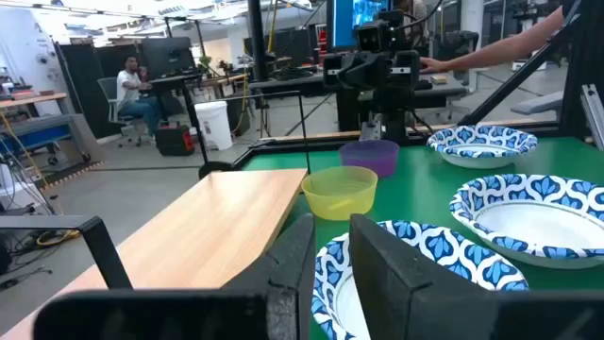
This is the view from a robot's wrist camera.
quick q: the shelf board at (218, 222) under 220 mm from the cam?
No.
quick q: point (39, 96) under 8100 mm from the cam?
Yes.
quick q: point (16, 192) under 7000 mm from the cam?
Yes.
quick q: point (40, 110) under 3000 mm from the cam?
No.
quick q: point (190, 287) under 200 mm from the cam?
No.
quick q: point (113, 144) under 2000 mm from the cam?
No.
